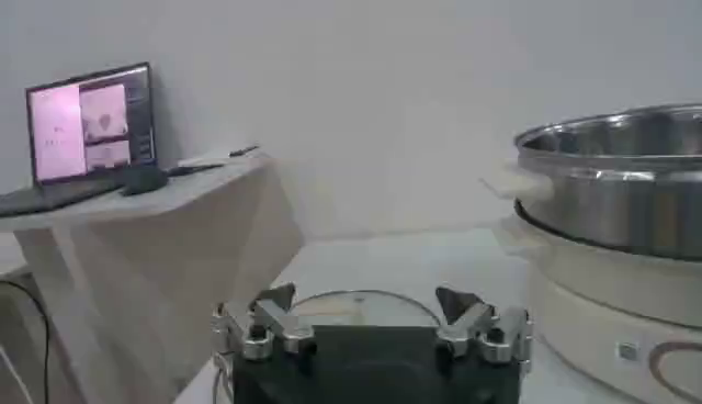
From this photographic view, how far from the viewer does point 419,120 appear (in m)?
0.721

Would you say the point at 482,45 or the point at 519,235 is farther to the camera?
the point at 482,45

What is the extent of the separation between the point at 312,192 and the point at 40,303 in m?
0.895

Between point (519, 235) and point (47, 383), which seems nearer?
point (519, 235)

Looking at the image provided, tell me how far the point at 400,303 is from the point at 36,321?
113.6 centimetres

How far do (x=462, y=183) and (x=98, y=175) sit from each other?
83.9 cm

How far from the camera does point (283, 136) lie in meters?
0.804

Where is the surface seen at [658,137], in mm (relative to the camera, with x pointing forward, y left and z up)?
(433, -374, 78)

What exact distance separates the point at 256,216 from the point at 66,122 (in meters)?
0.521

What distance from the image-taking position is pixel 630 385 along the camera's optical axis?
0.305 metres

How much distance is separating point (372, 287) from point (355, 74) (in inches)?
16.46

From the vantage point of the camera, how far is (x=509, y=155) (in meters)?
0.698

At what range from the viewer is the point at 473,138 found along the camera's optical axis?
70.5cm

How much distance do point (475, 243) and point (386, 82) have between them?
0.353m

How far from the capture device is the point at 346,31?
0.707 m

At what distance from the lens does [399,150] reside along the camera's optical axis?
748 mm

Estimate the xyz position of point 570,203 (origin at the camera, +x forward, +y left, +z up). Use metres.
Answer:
(0.297, -0.184, -0.001)

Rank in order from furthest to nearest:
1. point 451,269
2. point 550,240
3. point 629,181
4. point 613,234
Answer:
point 451,269
point 550,240
point 613,234
point 629,181

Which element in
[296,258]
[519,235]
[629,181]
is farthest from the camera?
[296,258]

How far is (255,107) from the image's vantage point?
31.48 inches

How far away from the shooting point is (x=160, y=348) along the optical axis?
111.4 cm

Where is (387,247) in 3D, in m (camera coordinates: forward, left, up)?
(0.729, -0.079, -0.091)

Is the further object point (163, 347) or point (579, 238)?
point (163, 347)
